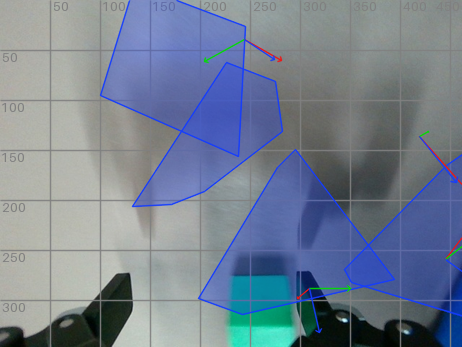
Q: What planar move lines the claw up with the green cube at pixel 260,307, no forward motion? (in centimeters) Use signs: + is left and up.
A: -2.6, -1.1
